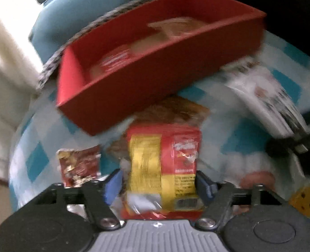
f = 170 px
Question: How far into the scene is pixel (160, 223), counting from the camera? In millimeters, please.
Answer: 59 mm.

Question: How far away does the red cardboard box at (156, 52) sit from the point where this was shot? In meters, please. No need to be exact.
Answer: The camera is 0.14 m from the red cardboard box at (156, 52).

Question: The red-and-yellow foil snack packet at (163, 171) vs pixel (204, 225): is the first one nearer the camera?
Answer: No.

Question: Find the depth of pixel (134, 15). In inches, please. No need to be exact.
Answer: Pixel (134, 15) sits about 10 in away.

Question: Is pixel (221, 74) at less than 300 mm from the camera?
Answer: Yes.

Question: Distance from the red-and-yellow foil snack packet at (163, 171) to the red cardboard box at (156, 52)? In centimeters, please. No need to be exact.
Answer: Approximately 10 cm.

